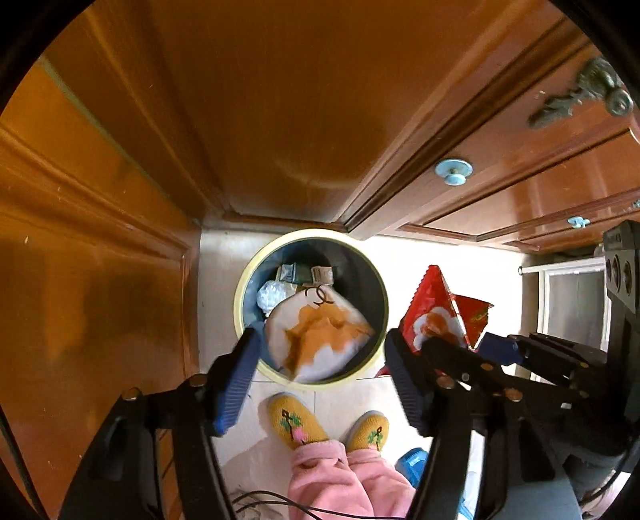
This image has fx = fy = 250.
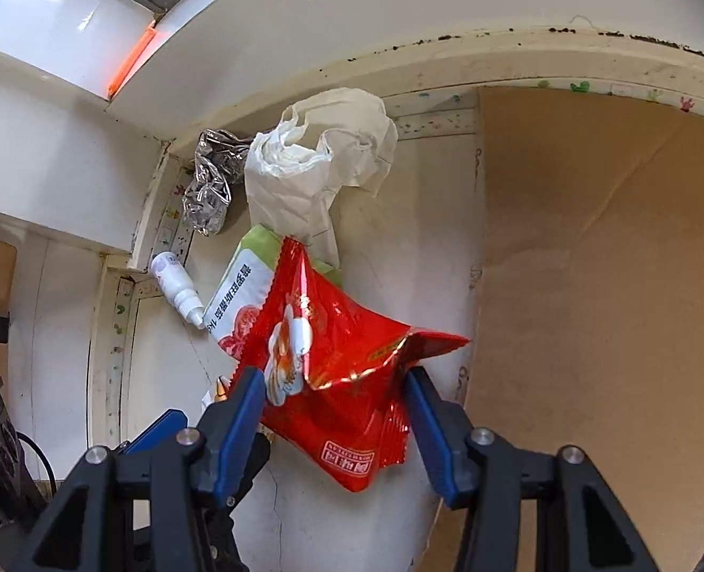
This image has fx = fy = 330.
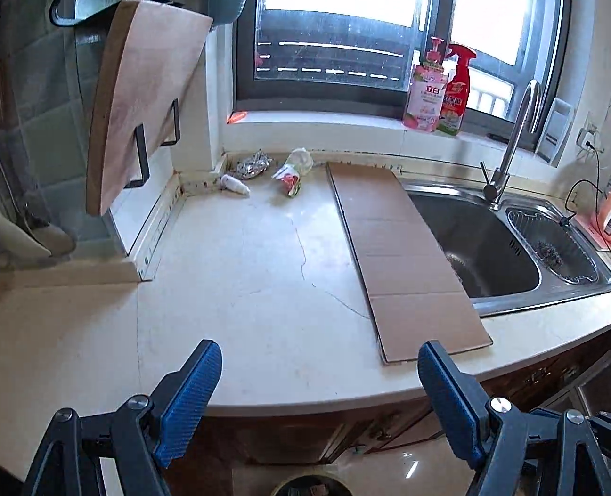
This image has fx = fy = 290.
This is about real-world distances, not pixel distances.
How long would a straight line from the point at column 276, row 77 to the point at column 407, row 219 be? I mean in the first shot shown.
38.0 centimeters
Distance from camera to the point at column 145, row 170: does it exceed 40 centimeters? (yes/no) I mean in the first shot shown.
No
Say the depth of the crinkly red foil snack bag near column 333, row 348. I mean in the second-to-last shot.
10.4 centimeters
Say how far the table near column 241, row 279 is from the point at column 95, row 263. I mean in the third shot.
22.9 centimeters
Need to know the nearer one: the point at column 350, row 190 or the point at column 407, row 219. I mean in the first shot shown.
The point at column 350, row 190
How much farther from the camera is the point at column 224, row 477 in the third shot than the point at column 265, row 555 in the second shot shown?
44.3 centimeters
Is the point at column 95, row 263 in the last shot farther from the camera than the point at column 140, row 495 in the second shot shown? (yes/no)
Yes
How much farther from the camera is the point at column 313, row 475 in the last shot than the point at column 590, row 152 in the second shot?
49.1 centimeters
